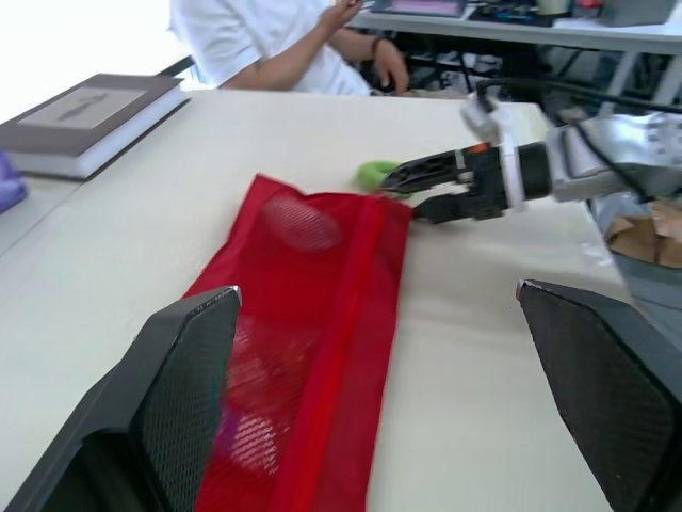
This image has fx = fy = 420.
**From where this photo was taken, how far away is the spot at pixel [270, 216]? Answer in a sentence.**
The depth of the spot at pixel [270, 216] is 38.6 cm.

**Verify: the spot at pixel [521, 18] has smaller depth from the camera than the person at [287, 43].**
No.

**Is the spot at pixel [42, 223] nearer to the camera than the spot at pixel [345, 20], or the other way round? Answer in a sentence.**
Between the spot at pixel [345, 20] and the spot at pixel [42, 223], the one closer to the camera is the spot at pixel [42, 223].

